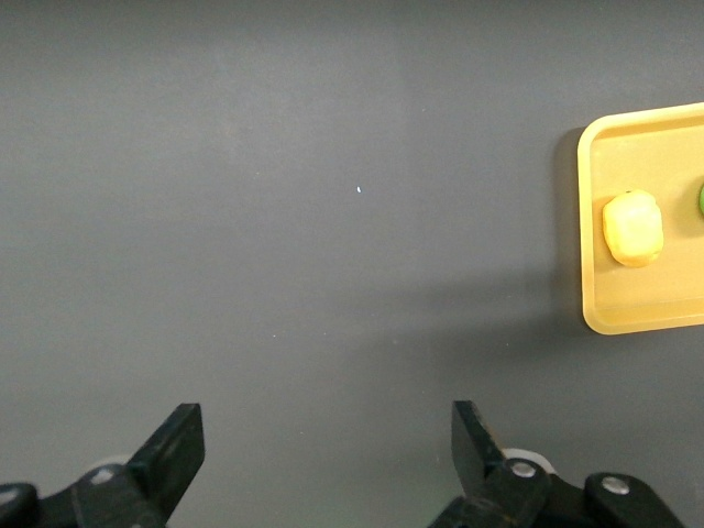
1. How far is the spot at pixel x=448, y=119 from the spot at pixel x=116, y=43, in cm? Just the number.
40.3
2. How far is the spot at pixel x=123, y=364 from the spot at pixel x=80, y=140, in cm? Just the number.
29.1
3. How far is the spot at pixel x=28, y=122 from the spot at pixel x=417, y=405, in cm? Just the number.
60.5
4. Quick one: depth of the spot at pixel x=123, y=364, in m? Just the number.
0.567
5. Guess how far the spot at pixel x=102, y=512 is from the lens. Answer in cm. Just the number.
8.7
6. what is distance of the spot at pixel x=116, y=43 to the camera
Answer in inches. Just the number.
19.6
